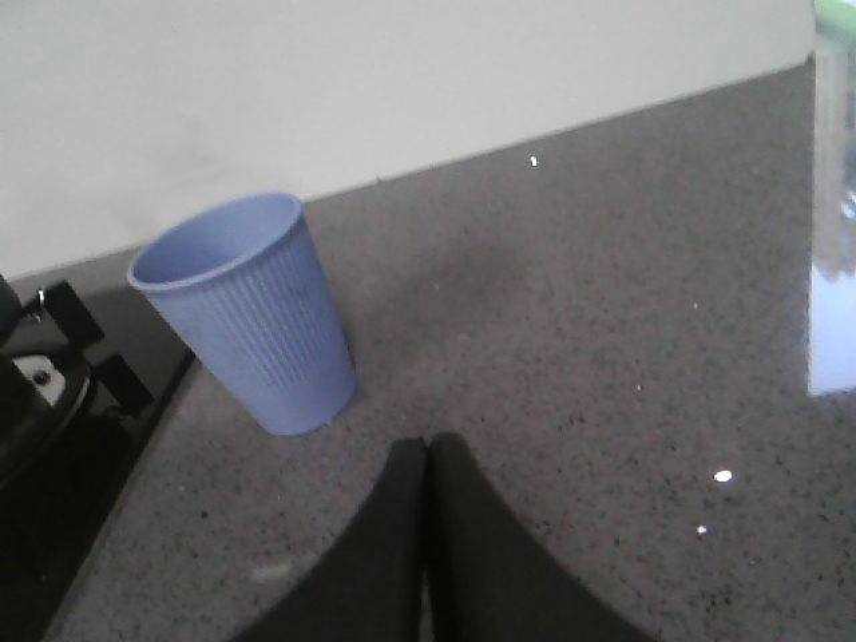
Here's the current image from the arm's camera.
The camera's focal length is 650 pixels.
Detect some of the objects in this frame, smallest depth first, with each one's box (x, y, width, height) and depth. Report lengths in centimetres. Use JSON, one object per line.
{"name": "blue plastic cup", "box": [127, 194, 230, 241], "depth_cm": 26.8}
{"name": "black pan", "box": [0, 344, 90, 144], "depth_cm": 39.8}

